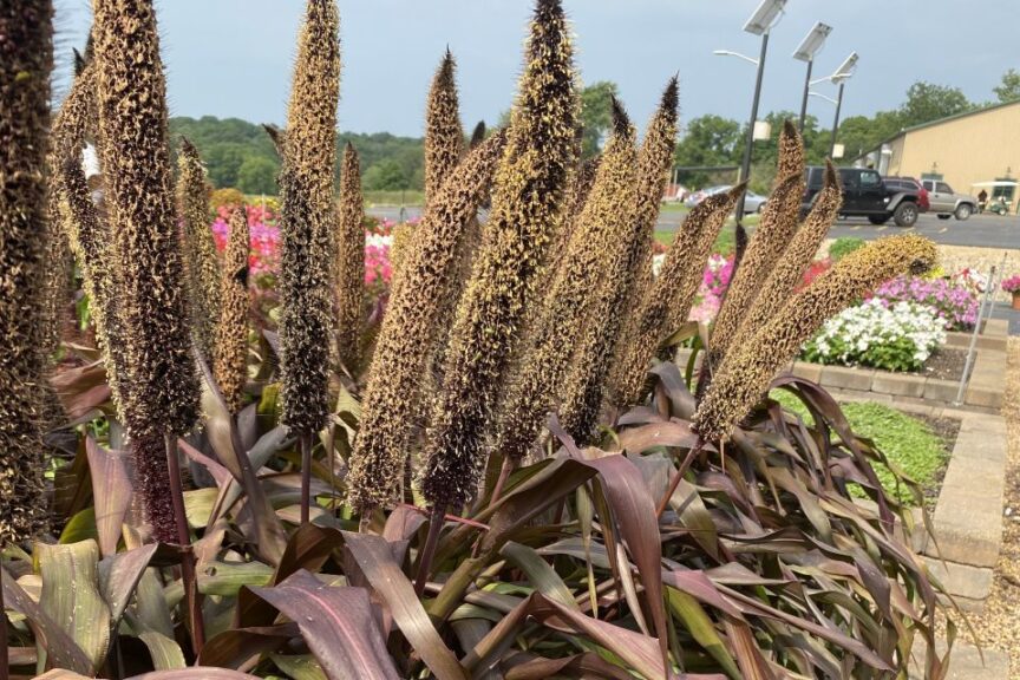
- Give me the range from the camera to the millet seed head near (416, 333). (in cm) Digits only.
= 74.1
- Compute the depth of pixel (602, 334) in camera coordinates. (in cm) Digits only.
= 88.4
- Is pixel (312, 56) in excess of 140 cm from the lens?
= No
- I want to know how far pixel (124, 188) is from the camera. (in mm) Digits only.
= 678
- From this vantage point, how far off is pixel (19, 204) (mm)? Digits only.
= 606
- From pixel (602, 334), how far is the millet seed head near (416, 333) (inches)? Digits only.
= 8.0
